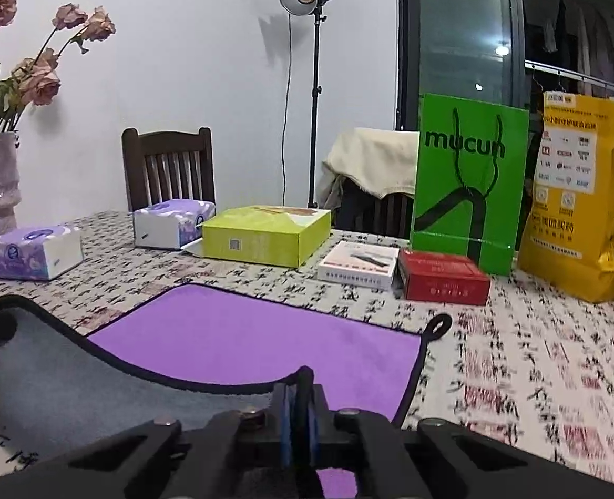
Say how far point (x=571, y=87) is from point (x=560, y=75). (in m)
0.193
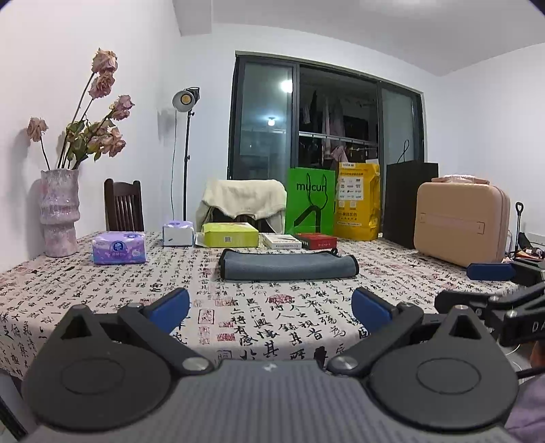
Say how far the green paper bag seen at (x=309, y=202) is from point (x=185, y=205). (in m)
1.381
